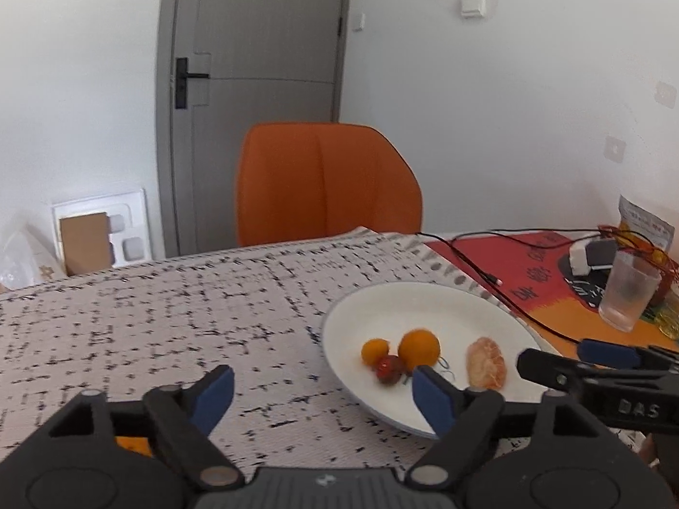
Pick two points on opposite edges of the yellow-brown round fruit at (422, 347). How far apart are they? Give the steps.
True size ≈ 3.7 cm
Edges: (398, 355), (439, 343)
Apparent size = √((439 − 398)² + (355 − 343)²) = 43 px
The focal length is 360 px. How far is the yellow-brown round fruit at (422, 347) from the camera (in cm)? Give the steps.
Distance from the camera = focal length × true size ÷ apparent size = 360 × 3.7 ÷ 43 = 31.0 cm
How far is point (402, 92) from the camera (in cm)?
120.1
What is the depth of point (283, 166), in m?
0.720
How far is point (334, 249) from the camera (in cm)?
50.9
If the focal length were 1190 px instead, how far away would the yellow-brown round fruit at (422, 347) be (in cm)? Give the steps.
Distance from the camera = focal length × true size ÷ apparent size = 1190 × 3.7 ÷ 43 = 102.4 cm
